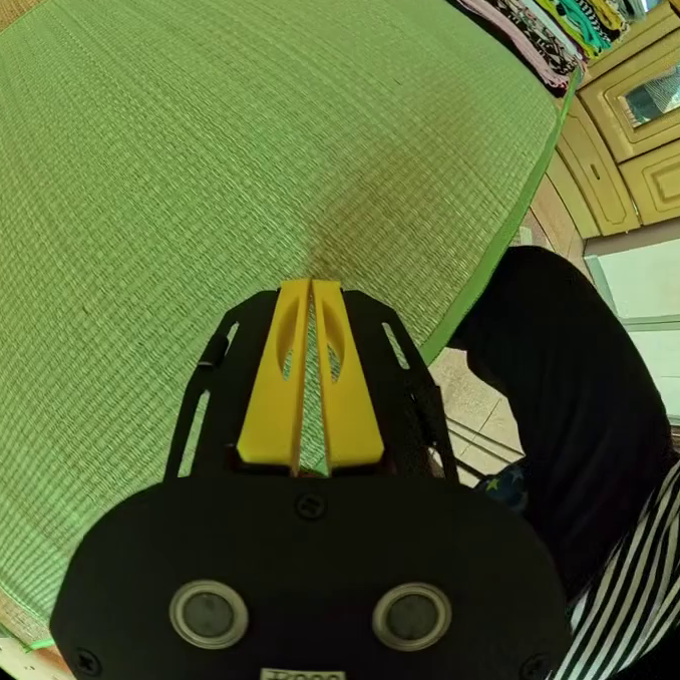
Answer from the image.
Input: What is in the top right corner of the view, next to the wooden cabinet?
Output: It is a row of folded fabric items in various colours and patterns.
Input: How far does the camera sit from the surface at (111,311) in mm? Answer in JSON.
Output: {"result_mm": 143}
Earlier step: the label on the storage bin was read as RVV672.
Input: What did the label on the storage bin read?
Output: The label on the storage bin read RVV672.
Input: What depth does the camera see the surface at (317,188) at in mm? Answer in JSON.
Output: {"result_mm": 169}
Input: How far from the camera would you say the green woven mat at (157,186) is in mm? Answer in JSON.
Output: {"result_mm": 141}
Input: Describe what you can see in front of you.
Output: A gripper with closed yellow fingers is held over a green woven surface, with folded cloths and a wooden cabinet at the upper right and a person in dark trousers with black-and-white striped fabric on the right.
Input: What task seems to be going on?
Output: Possibly handling or folding clothes
